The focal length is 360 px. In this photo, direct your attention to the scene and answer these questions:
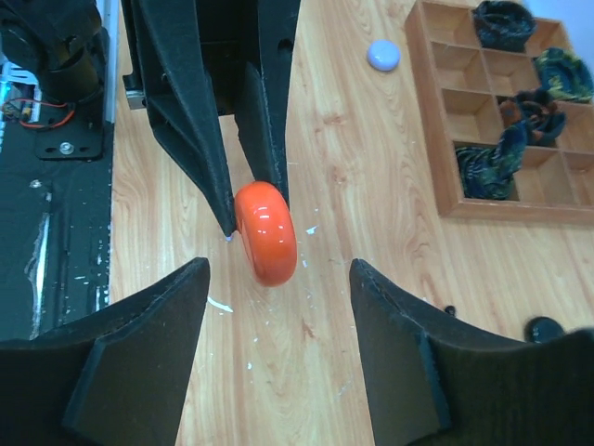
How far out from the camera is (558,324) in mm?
430

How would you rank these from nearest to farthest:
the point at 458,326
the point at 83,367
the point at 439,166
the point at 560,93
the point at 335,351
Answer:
the point at 83,367, the point at 458,326, the point at 335,351, the point at 439,166, the point at 560,93

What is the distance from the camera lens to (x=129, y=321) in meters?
0.083

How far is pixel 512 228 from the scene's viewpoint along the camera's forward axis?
19.27 inches

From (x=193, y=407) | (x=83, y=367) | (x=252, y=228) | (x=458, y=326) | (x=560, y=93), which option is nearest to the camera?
(x=83, y=367)

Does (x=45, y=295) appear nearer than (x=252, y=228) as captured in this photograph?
No

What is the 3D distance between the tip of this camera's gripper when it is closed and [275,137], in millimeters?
63

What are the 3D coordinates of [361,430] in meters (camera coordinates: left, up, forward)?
(-0.069, -0.215, 0.367)

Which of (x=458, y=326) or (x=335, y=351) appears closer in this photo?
(x=458, y=326)

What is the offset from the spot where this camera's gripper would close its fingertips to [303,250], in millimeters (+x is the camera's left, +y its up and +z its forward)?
(-17, -15, 276)

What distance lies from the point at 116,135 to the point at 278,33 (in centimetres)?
34.8

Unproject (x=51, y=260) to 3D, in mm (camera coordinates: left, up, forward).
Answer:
(252, -41, 371)

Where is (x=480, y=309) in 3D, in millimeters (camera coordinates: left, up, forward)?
(-227, -109, 438)

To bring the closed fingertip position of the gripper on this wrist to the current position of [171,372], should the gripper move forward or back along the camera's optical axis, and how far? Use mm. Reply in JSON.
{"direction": "back", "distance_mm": 46}

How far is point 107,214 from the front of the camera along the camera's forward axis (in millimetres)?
400

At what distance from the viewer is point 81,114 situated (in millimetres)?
427

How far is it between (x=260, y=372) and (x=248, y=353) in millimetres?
22

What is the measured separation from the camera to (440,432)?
0.217 feet

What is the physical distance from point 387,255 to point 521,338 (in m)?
0.190

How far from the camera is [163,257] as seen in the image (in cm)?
39.4

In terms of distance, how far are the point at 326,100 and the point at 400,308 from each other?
0.459m

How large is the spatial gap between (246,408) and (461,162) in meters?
0.385

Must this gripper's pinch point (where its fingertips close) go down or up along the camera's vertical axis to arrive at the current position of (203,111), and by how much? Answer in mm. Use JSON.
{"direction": "up", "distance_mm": 67}

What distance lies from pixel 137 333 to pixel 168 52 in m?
0.111

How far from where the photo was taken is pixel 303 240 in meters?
0.430

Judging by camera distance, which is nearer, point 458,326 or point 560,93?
point 458,326

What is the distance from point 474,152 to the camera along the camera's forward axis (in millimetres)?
466
